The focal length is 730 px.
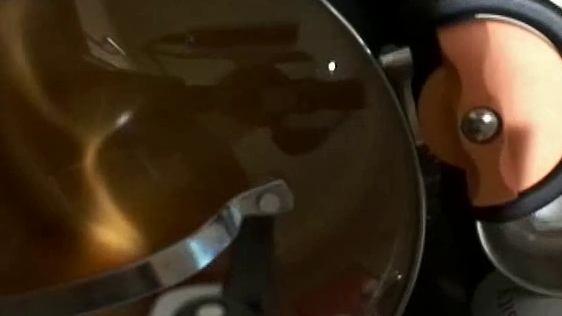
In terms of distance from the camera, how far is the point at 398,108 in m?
0.25

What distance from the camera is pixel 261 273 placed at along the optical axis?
13.0 centimetres

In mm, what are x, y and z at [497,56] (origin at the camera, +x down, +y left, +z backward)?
(-32, -68, -226)

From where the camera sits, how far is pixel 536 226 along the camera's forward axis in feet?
1.38

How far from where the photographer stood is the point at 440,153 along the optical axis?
0.801 feet

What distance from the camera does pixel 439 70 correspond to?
9.34 inches

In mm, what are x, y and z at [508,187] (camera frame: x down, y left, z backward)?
(10, -75, -238)

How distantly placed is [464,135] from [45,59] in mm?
188

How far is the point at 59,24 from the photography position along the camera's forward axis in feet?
1.02

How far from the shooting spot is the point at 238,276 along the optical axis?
129 millimetres

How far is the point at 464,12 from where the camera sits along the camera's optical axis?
0.23m

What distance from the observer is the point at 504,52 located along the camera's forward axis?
22.6 centimetres

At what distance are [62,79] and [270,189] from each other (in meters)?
0.13

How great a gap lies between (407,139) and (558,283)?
0.20 meters

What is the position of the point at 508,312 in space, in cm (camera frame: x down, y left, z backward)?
(8.7, -12.8, -40.5)
